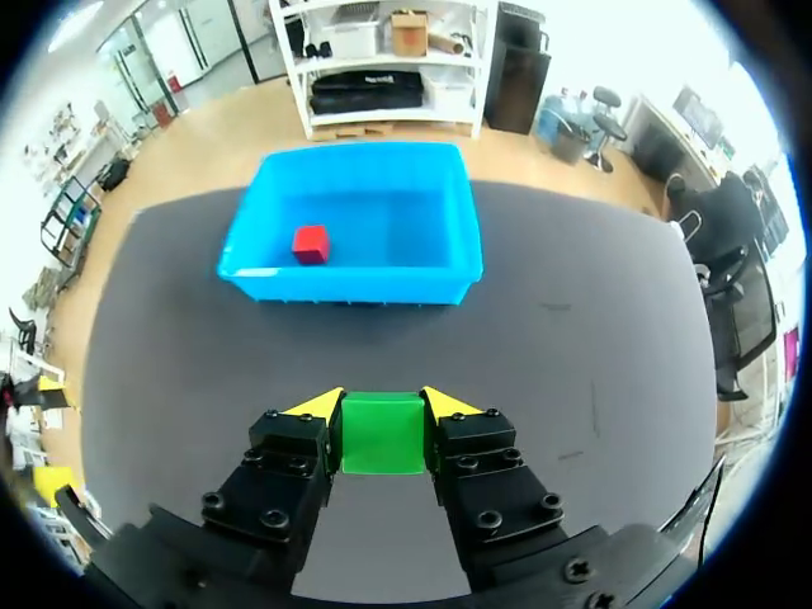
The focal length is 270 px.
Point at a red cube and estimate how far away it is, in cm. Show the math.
Pixel: (311, 242)
Edges: (293, 245), (329, 245)
Size in the image = 329 − 293 = 36 px
True size ≈ 3.7 cm
Distance from the camera = focal length × true size / size in the image = 270 × 3.7 / 36 = 27.8 cm
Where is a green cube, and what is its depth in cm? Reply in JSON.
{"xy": [382, 435], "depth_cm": 9.5}
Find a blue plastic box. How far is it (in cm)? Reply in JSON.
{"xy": [349, 283], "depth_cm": 21.6}
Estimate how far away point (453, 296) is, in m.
0.240
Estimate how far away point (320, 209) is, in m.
0.314
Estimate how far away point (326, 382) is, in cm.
23.5
